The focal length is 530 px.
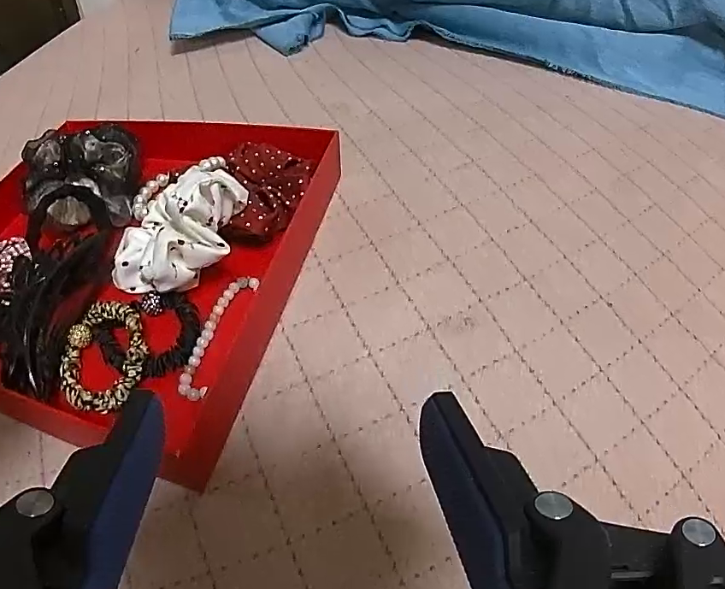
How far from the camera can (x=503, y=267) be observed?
295 mm

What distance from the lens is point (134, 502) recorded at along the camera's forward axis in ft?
0.279

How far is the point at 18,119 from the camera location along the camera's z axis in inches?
18.69

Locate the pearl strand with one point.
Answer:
[211, 326]

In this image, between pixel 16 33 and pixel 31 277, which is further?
pixel 16 33

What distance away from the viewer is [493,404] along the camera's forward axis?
0.772ft

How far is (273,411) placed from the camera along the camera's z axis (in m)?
0.235

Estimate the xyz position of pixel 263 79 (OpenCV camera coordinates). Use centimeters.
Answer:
(-9.3, -21.0, 47.5)

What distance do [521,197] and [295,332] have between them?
178 mm

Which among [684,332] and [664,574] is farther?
[684,332]

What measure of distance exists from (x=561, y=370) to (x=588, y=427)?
1.34 inches

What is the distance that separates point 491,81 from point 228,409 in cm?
38.8

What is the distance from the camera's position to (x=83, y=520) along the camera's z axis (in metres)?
0.068

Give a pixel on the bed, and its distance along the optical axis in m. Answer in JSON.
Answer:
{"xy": [557, 272], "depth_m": 0.292}

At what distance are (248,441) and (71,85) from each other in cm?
51.6

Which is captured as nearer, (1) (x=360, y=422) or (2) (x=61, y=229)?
(1) (x=360, y=422)

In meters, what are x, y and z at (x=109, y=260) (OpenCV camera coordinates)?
(-0.149, -0.019, 0.283)

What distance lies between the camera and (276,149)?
1.032ft

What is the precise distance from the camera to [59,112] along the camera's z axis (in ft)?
1.540
